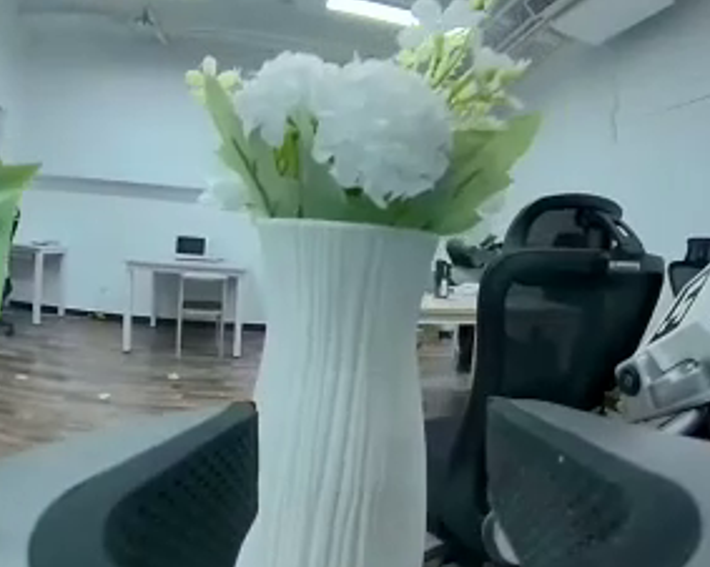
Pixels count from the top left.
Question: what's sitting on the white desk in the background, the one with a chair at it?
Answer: there's an open laptop on the desk.

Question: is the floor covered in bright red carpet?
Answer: no, the floor looks like brown wood planks.

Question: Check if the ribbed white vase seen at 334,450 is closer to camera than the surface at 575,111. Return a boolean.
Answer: true

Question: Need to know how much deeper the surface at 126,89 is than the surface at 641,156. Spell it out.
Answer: seventy-one centimetres

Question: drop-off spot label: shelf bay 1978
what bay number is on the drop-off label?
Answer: the drop-off label says bay 1978.

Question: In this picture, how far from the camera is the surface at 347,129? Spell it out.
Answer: eleven centimetres

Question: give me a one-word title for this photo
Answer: bouquet

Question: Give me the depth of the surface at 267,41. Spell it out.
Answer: three hundred thirty-three centimetres

